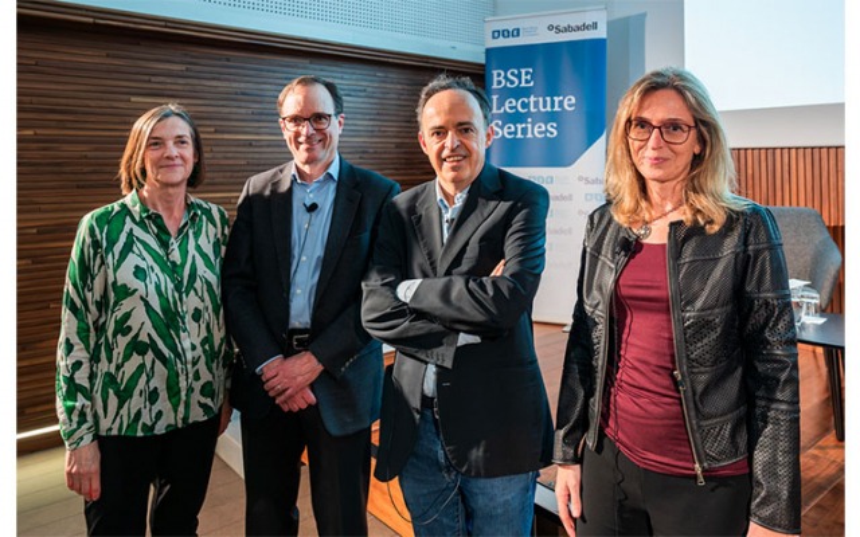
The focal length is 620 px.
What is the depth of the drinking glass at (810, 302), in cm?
362.9
